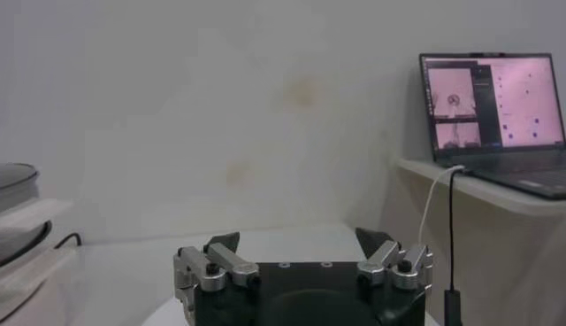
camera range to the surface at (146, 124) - 24.9 inches.
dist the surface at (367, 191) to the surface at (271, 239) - 11.1 inches.
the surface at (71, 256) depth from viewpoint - 13.7 inches.
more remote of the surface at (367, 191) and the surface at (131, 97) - The surface at (367, 191).
